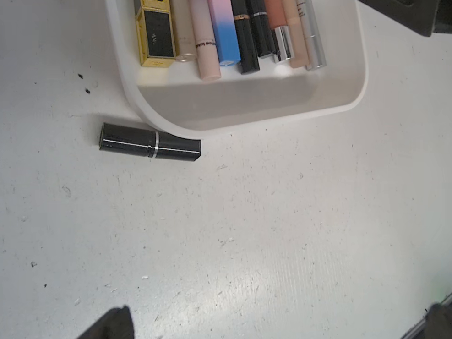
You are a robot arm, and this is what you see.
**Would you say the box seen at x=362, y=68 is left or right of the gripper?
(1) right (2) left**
1

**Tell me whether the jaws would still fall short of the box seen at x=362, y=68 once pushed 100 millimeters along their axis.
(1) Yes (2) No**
1

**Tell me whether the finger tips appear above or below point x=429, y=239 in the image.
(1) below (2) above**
1

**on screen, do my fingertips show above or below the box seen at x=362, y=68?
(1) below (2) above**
1

